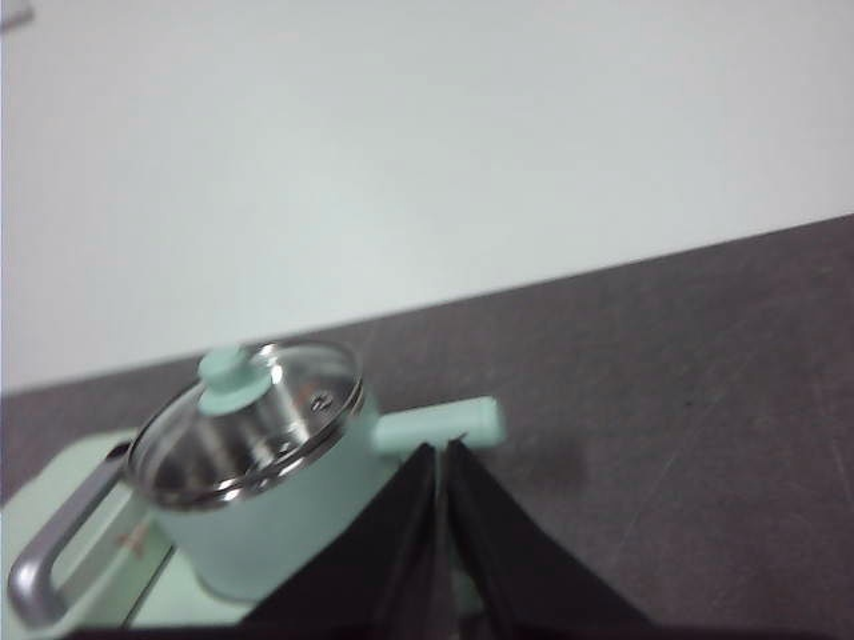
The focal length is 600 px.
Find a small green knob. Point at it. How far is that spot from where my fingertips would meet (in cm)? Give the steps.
Where the fingertips would meet: pixel (442, 462), depth ≈ 12.3 cm
Small green knob: pixel (235, 383), depth ≈ 37.8 cm
Ahead = object depth − fingertip depth = 37.8 − 12.3 = 25.5 cm
Right of the fingertips ≈ -12.8 cm
Down from the fingertips ≈ 1.1 cm
Straight-line distance = √(ahead² + right² + down²) = √(25.5² + (-12.8)² + 1.1²) = 28.6 cm
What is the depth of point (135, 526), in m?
0.42
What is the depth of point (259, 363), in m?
0.41
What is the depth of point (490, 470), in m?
0.50
